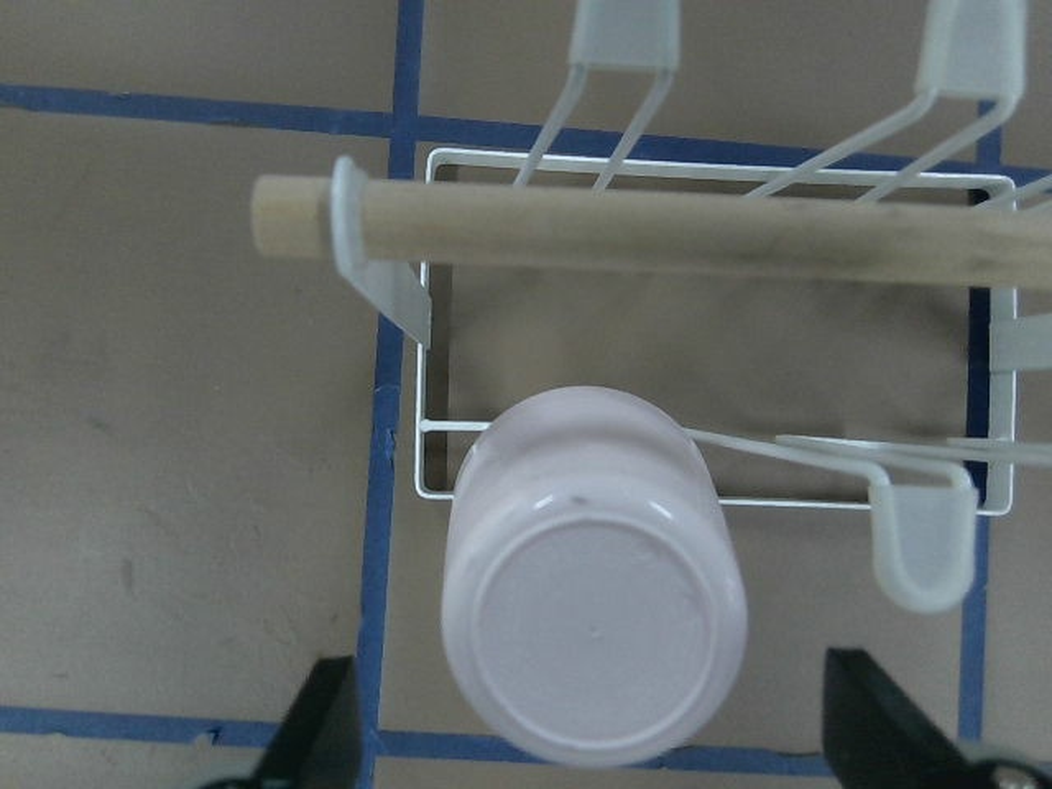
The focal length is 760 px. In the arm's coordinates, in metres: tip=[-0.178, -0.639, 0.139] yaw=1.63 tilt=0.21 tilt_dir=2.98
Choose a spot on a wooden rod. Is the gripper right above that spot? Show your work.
Wooden rod: pixel (415, 221)
Where the gripper would land: (585, 669)
Error right in the image ≈ -0.030 m
Error up in the image ≈ 0.082 m
Image right, in the arm's axes = (cos(yaw), sin(yaw)) = (cos(1.63), sin(1.63)) = (-0.059, 0.998)
Image up, in the arm's axes = (-sin(yaw), cos(yaw)) = (-0.998, -0.059)
Move = error right · image right + error up · image up = -0.030 · (-0.059, 0.998) + 0.082 · (-0.998, -0.059) = (-0.080, -0.035) m
Target = tip + move = (-0.178, -0.639) + (-0.080, -0.035) = (-0.258, -0.674) m
Length of the move = √((-0.080)² + (-0.035)²) = 0.087 m
Lined up (within 0.02 m)? 0.087 ≥ 0.02, so no
